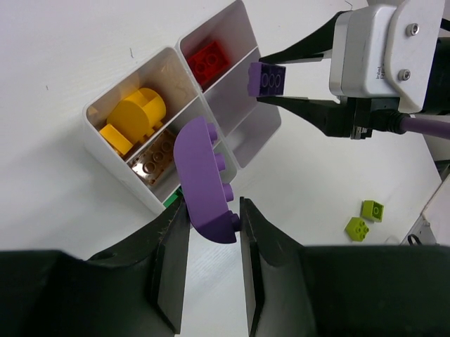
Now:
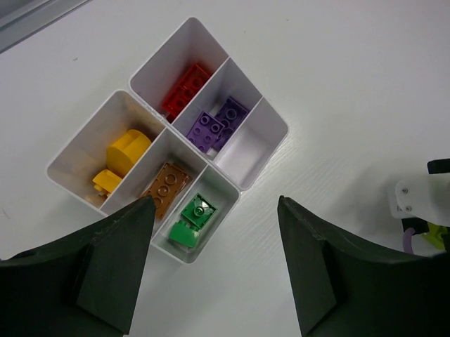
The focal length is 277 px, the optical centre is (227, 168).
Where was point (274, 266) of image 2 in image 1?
hidden
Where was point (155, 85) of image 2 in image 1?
[182, 51]
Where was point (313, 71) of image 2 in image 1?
[291, 77]
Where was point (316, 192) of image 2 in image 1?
[280, 182]
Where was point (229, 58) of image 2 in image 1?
[256, 48]
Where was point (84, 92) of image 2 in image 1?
[75, 31]
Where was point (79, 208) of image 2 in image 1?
[55, 160]
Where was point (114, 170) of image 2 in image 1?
[116, 126]
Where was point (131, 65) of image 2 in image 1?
[133, 19]
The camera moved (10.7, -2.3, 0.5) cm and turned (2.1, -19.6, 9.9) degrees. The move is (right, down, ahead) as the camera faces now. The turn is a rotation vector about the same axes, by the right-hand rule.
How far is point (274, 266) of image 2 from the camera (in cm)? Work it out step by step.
Match in image 1: hidden, so can't triangulate
Depth by eye ≈ 35.4 cm
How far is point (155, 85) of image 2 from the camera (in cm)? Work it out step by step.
Match in image 1: (182, 51)
Lens distortion: small
With the camera's turn undone = (182, 51) rotated by (-2.1, 19.6, -9.9) degrees = (259, 65)
Parallax in x = 259 − 155 = 104 px
Pixels from centre = 259 − 227 = 32 px
Depth = (focal length × move right − pixels from centre × move ahead) / parallax = (277 × 10.7 − 32 × 0.5) / 104 = (2963.9 − 16) / 104 = 2947.9 / 104 = 28.3 cm
